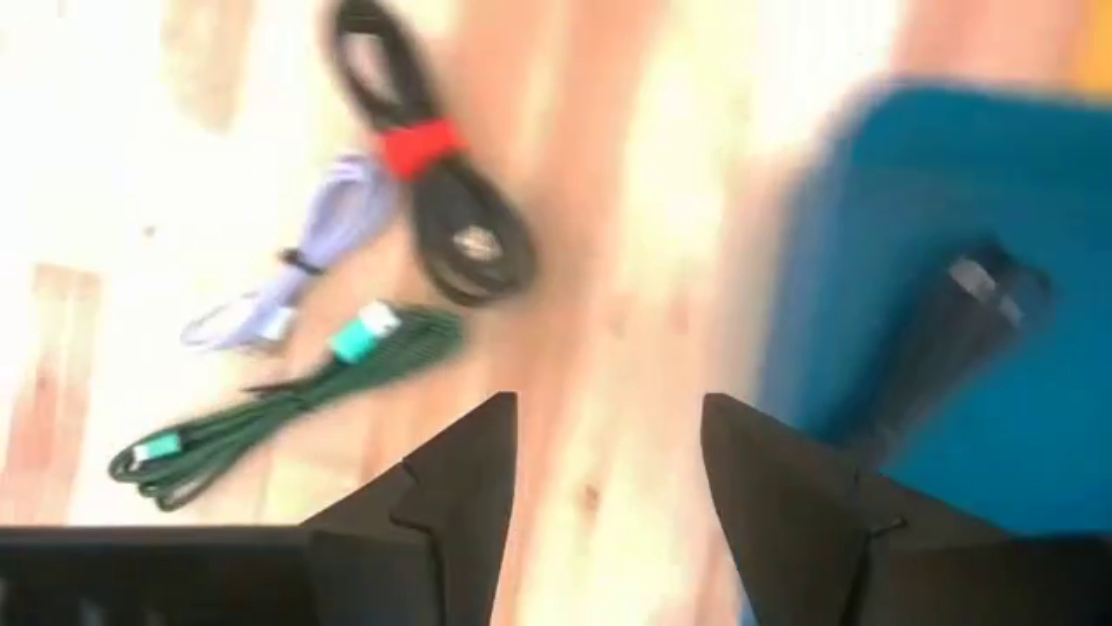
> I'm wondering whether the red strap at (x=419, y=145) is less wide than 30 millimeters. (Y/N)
Y.
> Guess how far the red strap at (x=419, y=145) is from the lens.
21.5 centimeters.
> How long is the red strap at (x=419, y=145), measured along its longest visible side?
3.0 centimeters.
